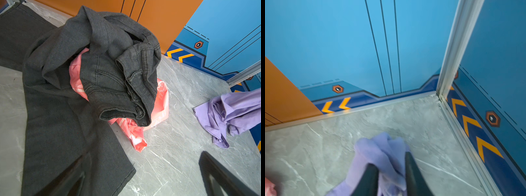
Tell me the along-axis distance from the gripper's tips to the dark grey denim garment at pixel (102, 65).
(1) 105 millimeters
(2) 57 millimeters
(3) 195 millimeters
(3)
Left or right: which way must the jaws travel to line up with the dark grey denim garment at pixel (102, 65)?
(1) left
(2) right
(1)
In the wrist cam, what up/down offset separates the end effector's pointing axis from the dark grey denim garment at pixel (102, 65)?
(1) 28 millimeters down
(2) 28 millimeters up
(2)
